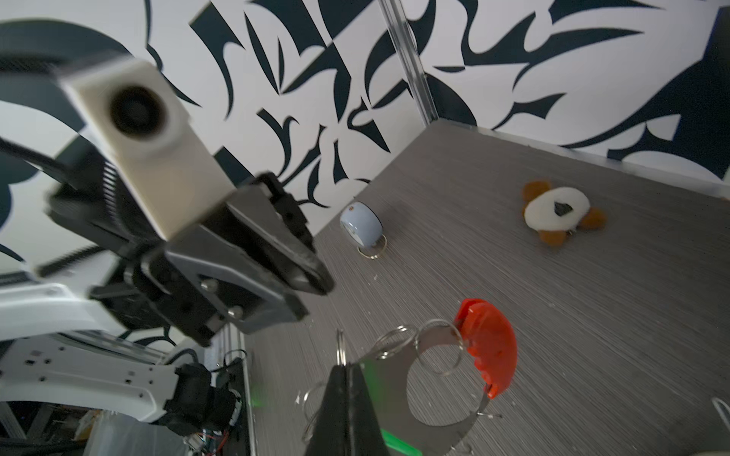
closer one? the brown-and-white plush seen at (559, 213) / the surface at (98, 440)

the brown-and-white plush seen at (559, 213)

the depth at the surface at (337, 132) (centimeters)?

67.2 cm

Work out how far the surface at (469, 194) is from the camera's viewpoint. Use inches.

19.5 in

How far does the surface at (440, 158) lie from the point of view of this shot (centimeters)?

59.8 cm

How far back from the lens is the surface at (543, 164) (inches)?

17.5 in

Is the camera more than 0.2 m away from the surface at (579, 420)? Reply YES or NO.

YES

